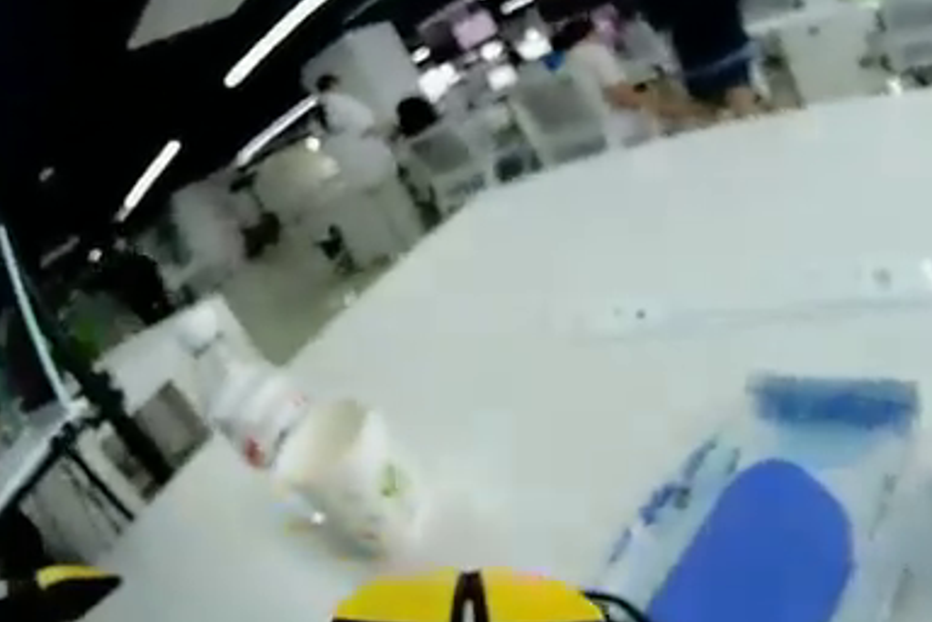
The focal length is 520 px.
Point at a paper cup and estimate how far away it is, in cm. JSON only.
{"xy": [341, 460], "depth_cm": 26.0}
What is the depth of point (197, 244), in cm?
509.5
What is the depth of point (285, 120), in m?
5.079
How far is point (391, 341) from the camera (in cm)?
60.0
